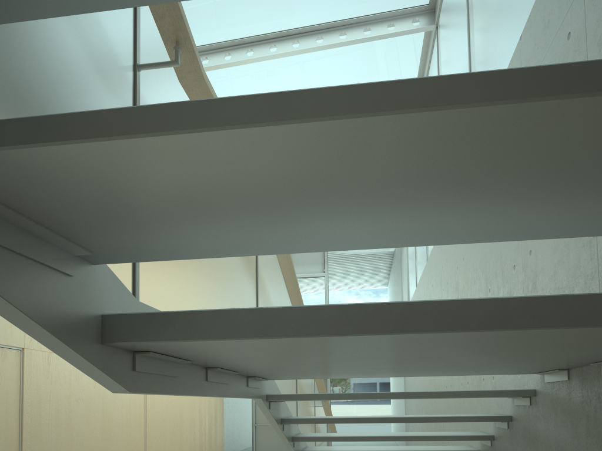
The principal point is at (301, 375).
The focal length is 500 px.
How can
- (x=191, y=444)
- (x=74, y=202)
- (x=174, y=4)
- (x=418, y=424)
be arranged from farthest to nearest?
(x=191, y=444) > (x=418, y=424) > (x=174, y=4) > (x=74, y=202)

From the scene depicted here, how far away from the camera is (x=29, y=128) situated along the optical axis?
1.98ft

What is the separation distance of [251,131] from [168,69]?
132 centimetres

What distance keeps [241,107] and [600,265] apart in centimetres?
187

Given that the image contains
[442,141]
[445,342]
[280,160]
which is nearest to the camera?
[442,141]

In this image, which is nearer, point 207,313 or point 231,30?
point 207,313

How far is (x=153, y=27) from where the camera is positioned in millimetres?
1514

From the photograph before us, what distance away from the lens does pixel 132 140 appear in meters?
0.59

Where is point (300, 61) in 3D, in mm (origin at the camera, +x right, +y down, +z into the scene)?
(-12, -4333, 6910)

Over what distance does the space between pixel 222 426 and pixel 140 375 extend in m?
11.9

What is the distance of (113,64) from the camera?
1.26 metres

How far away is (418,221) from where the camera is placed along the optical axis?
874mm

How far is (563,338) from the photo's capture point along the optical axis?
1.16 metres

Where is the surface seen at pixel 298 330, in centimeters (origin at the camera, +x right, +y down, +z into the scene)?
(0, -10, 107)

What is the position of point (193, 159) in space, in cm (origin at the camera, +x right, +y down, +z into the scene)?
(-14, -28, 64)

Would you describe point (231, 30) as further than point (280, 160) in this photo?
Yes

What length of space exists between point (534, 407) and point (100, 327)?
2424 mm

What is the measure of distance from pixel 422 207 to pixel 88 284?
72 cm

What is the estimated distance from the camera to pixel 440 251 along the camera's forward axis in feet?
19.9

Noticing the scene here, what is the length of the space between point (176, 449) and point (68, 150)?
9.66m

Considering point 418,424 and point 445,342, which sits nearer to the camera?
point 445,342

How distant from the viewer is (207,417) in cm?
1181

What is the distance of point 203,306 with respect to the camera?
1.91 m
